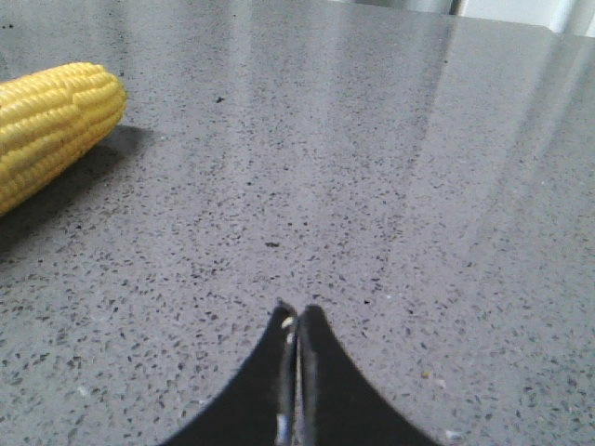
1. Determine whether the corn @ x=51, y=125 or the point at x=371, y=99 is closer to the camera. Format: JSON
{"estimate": "corn @ x=51, y=125"}
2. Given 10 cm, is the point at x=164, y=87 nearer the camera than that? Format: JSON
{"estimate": false}
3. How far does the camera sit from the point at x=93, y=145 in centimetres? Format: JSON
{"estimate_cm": 25.3}
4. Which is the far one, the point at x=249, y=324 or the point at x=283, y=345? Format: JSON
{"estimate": "point at x=249, y=324"}
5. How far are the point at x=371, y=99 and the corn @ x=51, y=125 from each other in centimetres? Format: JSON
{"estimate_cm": 22.2}
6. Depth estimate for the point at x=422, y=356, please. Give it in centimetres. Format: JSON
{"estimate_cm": 16.4}
